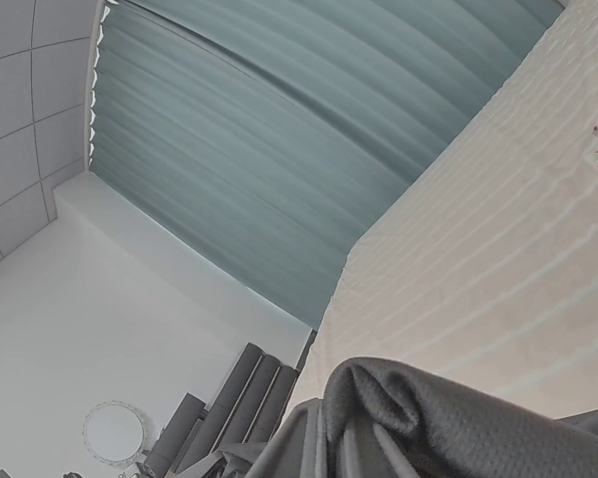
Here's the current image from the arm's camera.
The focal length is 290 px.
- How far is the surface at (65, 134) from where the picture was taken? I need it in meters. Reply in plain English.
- Roughly 2.19 meters from the viewpoint.
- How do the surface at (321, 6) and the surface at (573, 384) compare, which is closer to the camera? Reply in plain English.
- It's the surface at (573, 384).
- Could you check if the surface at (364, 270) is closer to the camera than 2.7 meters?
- yes
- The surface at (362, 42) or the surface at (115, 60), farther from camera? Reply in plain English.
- The farther one is the surface at (115, 60).
